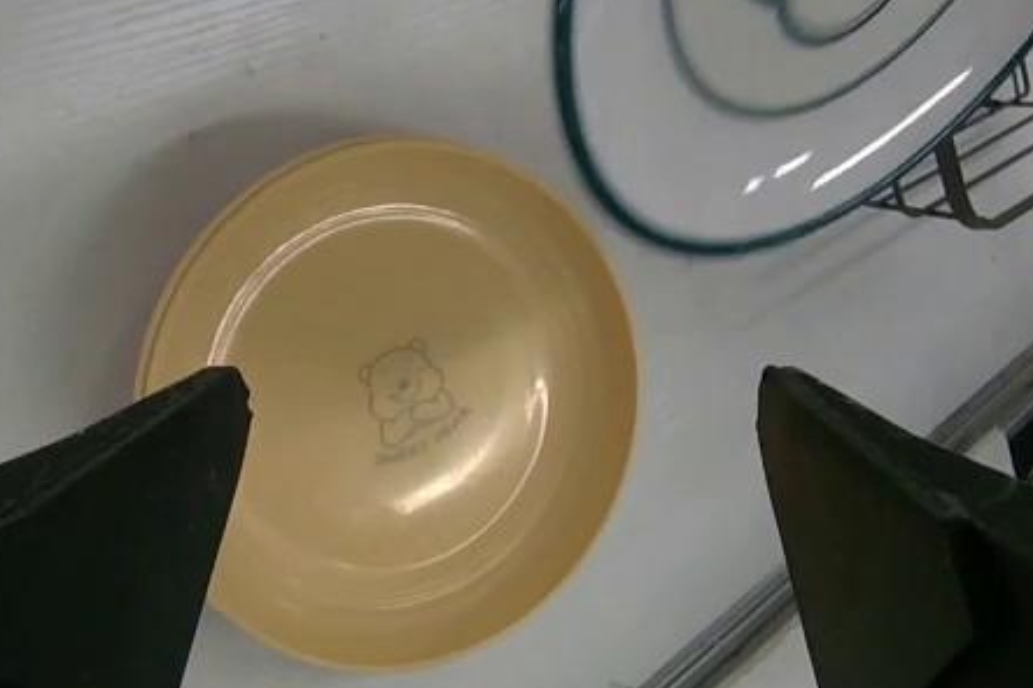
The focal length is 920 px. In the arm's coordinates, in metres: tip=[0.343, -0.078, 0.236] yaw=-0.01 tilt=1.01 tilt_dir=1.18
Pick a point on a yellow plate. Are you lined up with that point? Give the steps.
Yellow plate: pixel (418, 316)
Going straight down, the gripper lands at: (226, 345)
Error right in the picture ≈ 0.076 m
Error up in the picture ≈ 0.010 m
Picture right, in the arm's axes = (cos(yaw), sin(yaw)) = (cos(-0.01), sin(-0.01)) = (1.000, -0.010)
Picture up, in the arm's axes = (-sin(yaw), cos(yaw)) = (0.010, 1.000)
Move = error right × picture right + error up × picture up = 0.076 × (1.000, -0.010) + 0.010 × (0.010, 1.000) = (0.076, 0.009) m
Goal = tip + move = (0.343, -0.078) + (0.076, 0.009) = (0.419, -0.069) m
Distance to move = √(0.076² + 0.009²) = 0.077 m
Lined up (within 0.02 m)? 0.077 ≥ 0.02, so no
